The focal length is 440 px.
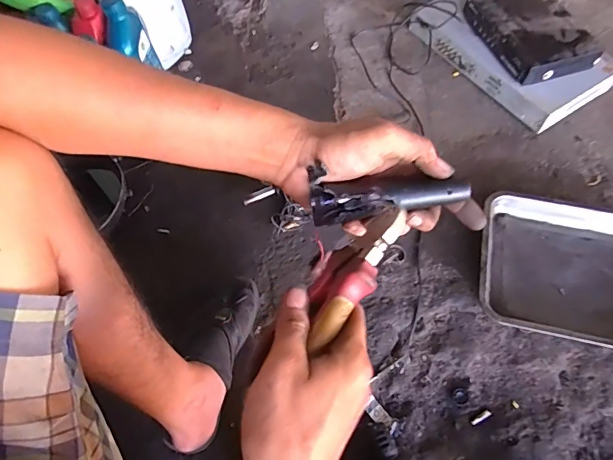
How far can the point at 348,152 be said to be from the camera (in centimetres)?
33.9

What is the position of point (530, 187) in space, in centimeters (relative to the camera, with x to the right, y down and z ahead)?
(45.7, -8.7, 90.0)

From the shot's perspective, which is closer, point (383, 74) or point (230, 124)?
point (230, 124)

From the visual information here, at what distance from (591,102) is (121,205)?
1044 millimetres

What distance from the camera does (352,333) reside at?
0.301 m

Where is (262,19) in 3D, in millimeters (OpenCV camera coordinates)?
(-117, -559, 1179)

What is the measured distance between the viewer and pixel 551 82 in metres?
0.949

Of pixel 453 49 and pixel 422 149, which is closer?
pixel 422 149

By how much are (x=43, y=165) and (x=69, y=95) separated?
0.057 m

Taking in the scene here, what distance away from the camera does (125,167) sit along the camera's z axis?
97.9cm

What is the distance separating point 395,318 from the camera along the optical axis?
76.4 cm

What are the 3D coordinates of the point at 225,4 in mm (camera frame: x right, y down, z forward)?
(-224, -624, 1228)

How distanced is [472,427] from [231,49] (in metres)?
0.993

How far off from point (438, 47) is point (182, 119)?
90.2cm

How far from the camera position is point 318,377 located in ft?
0.875

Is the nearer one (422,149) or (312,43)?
(422,149)

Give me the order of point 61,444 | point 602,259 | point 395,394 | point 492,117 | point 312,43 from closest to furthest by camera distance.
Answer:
point 61,444, point 395,394, point 602,259, point 492,117, point 312,43

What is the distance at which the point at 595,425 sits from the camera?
68.1 cm

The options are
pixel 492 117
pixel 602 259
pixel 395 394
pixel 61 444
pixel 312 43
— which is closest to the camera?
pixel 61 444

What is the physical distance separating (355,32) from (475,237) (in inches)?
24.41

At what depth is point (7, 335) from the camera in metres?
0.299

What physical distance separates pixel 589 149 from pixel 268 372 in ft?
3.108

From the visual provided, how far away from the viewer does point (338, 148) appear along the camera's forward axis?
33.9cm
